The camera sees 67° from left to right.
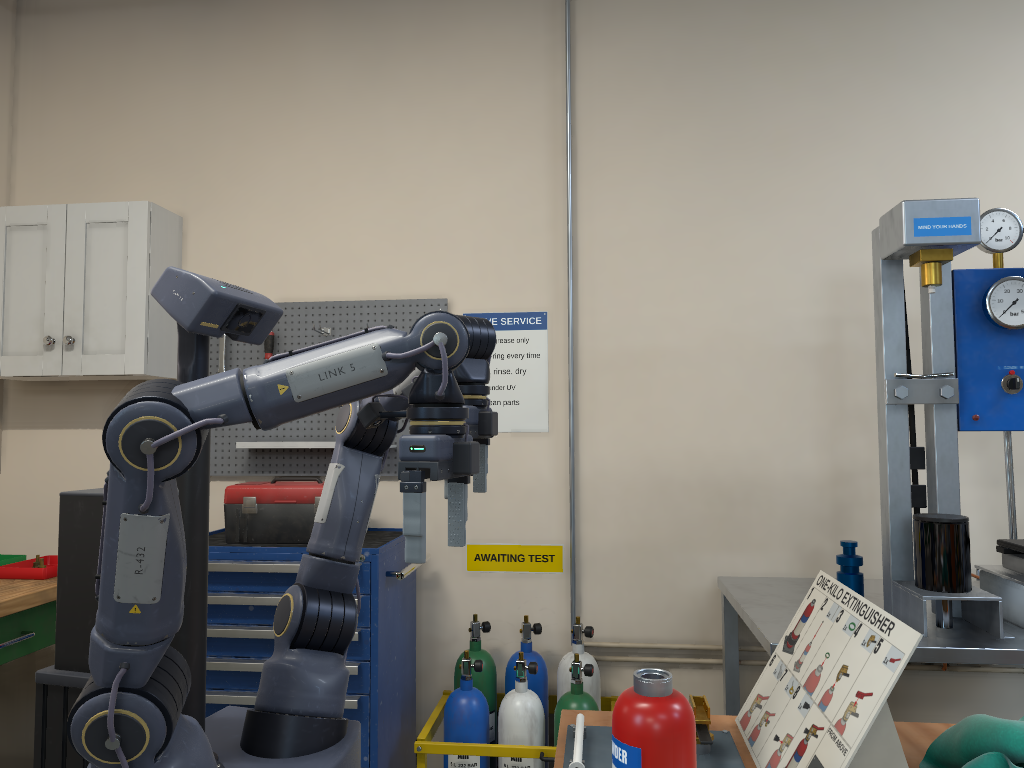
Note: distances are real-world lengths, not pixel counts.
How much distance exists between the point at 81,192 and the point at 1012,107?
330.0 centimetres

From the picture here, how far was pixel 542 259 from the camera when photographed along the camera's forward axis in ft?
8.81

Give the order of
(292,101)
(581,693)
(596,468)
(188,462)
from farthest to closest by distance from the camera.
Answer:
(292,101)
(596,468)
(581,693)
(188,462)

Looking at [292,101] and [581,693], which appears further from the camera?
[292,101]

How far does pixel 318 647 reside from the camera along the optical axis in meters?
1.24

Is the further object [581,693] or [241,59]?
[241,59]

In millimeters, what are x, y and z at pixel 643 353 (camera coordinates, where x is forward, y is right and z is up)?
(2626, 449, 104)

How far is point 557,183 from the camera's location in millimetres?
2694

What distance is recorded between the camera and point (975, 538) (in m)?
2.47

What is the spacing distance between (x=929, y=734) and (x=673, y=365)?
1.49 m

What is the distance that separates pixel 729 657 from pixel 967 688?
76.9 cm

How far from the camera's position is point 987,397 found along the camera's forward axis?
77.39 inches

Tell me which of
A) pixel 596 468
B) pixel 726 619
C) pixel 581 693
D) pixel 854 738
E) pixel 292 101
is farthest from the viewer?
pixel 292 101

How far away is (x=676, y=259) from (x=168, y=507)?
211.2 cm

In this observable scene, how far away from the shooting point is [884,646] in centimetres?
98.1

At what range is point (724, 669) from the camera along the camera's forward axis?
2.44 meters

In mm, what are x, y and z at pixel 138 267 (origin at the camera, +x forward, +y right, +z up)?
(2619, -1272, 397)

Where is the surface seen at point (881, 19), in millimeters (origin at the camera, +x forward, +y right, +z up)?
(2601, 1250, 1233)

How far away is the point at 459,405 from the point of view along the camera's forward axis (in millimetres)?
855

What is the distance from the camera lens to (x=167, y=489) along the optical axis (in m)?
0.82

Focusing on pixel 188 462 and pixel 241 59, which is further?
pixel 241 59

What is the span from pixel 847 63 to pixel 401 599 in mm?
2321

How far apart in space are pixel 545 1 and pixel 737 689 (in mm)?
2421
